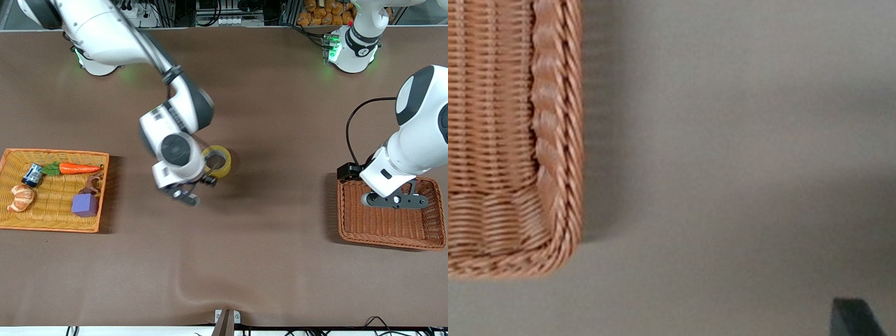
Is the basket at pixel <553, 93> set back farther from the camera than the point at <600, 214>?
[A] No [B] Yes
A

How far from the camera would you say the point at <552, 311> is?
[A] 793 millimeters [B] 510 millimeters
B

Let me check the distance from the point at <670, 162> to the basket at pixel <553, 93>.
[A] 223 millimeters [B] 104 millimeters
B

